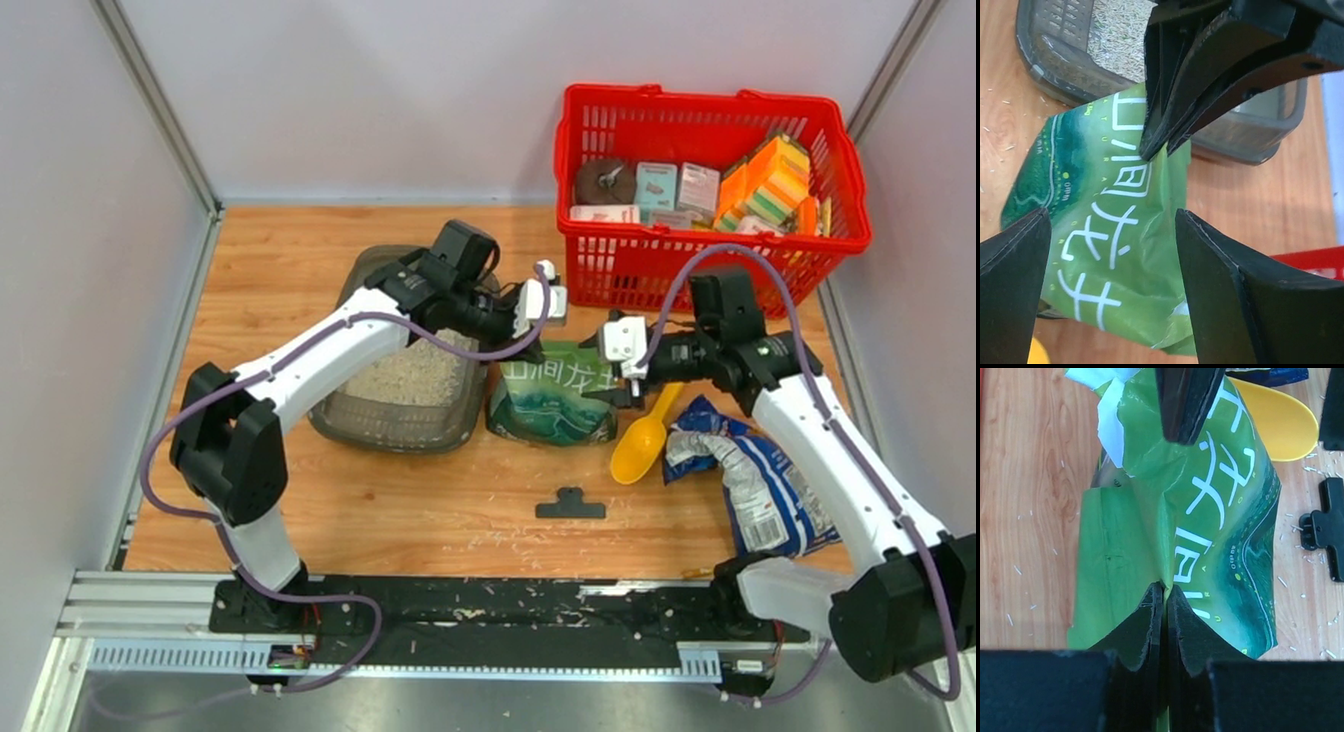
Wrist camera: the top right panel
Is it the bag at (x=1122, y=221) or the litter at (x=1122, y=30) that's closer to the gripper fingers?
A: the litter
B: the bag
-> B
